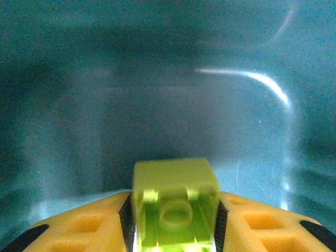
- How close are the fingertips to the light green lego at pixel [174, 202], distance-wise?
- 16 millimetres
